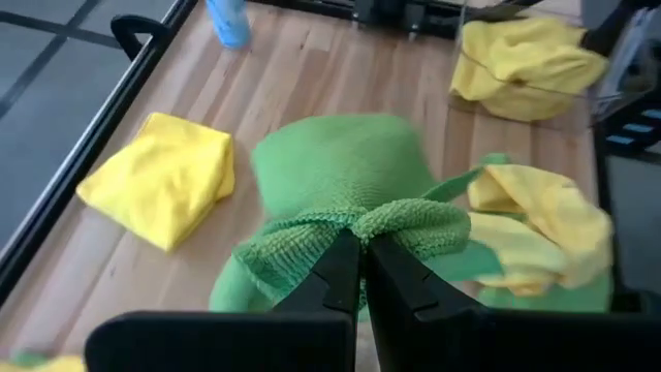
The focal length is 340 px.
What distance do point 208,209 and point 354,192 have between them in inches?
14.60

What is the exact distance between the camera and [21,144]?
4.894 feet

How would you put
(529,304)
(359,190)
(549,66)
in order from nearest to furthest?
(359,190) < (529,304) < (549,66)

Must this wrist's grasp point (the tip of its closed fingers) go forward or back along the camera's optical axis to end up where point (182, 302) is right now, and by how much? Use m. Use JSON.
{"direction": "forward", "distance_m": 0.301}

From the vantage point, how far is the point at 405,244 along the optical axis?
10.4 cm

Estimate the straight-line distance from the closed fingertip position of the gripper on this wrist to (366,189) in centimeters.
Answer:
2.4

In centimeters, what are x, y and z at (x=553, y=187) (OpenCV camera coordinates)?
(26.9, -0.2, 40.5)

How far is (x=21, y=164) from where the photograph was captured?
4.747 feet

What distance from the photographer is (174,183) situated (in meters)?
0.434

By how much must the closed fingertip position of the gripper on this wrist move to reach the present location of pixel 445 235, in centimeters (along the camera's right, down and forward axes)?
(2.8, -0.3, 0.3)

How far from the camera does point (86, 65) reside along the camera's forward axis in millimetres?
1692

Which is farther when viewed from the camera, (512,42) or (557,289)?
(512,42)

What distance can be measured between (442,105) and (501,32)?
13.9 centimetres

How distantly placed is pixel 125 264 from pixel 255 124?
0.869 ft

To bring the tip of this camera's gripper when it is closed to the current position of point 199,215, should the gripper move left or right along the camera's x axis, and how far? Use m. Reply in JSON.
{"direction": "left", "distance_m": 0.184}

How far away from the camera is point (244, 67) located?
57.4 cm

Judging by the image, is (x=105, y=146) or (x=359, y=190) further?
(x=105, y=146)

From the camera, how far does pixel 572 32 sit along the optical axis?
20.38 inches

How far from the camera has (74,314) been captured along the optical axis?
0.401 meters

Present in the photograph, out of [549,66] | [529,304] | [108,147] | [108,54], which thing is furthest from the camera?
[108,54]

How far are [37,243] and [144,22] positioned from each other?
0.379 meters

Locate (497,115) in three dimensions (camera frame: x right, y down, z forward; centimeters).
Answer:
(26.4, -11.8, 53.4)

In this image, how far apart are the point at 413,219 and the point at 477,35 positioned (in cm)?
51.0

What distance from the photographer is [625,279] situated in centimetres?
48.9

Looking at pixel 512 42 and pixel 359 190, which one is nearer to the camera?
pixel 359 190

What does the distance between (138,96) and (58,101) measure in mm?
1484

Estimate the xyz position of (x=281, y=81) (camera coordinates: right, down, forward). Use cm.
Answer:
(-8.7, -18.1, 56.3)
